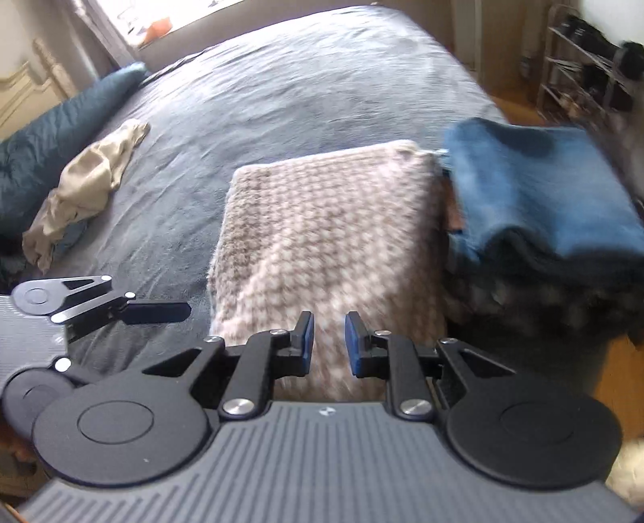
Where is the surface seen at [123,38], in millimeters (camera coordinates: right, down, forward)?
(-1478, -1530, 1390)

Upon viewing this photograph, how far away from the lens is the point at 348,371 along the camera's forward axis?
193mm

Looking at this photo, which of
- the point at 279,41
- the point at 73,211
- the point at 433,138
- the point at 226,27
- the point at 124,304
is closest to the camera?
the point at 124,304

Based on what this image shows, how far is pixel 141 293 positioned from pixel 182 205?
190 mm

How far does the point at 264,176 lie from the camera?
330 millimetres

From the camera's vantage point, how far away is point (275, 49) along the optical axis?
892 mm

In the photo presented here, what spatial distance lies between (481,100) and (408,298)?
0.535m

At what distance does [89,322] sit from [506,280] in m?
0.305

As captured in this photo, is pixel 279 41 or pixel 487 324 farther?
pixel 279 41

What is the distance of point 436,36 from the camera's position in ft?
4.871

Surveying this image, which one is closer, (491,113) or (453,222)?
(453,222)

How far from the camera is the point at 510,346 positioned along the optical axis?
239 millimetres

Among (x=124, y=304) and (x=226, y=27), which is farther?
(x=226, y=27)

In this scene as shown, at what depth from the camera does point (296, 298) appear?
0.743 feet

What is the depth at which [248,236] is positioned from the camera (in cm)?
28.2

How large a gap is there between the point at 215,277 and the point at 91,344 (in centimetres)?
38.6

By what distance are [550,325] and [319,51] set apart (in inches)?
36.02

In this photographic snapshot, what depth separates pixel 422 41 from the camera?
2.382ft

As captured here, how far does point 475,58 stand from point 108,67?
7.803 feet

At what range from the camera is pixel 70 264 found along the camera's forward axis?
56.3 cm

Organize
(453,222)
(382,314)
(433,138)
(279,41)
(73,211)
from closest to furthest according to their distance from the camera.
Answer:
(382,314), (453,222), (433,138), (73,211), (279,41)

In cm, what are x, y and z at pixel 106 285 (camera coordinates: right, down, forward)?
(-15.7, 2.6, 17.1)

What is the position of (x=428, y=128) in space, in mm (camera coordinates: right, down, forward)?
(185, -216, 492)
